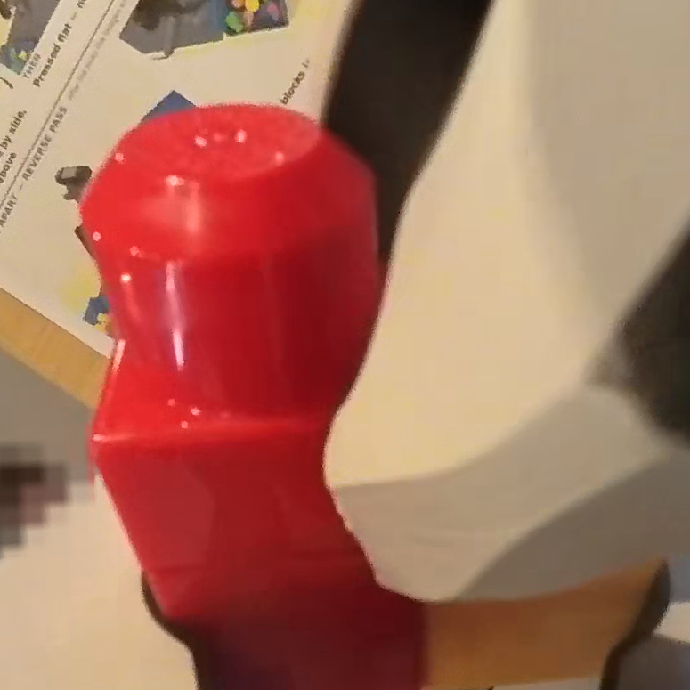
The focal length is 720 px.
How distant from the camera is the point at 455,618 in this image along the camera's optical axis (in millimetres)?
87

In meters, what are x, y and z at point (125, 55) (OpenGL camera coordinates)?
(-0.109, 0.140, -0.420)

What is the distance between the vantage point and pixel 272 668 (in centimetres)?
9.0

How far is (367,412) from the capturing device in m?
0.053

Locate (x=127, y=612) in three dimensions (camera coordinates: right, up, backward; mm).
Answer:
(-26, -33, -84)

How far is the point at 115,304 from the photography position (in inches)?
2.65

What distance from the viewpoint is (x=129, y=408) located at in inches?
2.75

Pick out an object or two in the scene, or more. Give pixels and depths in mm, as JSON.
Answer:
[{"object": "red block", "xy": [250, 472], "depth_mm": 70}]

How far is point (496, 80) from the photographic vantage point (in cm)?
3.7

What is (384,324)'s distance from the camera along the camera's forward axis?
0.051 metres

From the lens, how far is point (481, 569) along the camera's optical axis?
48 millimetres
